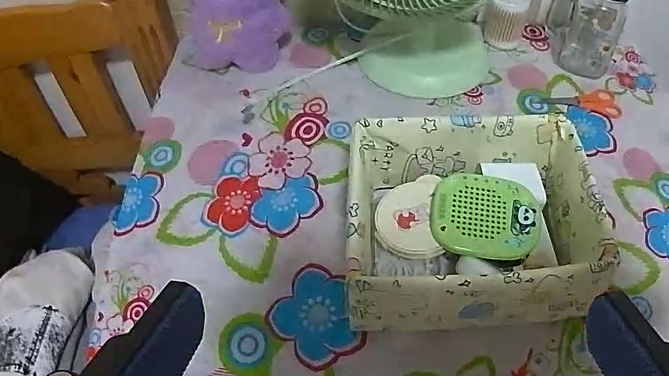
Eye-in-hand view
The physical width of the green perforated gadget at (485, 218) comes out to 3.7 inches.
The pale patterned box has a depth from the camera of 16.1 inches.
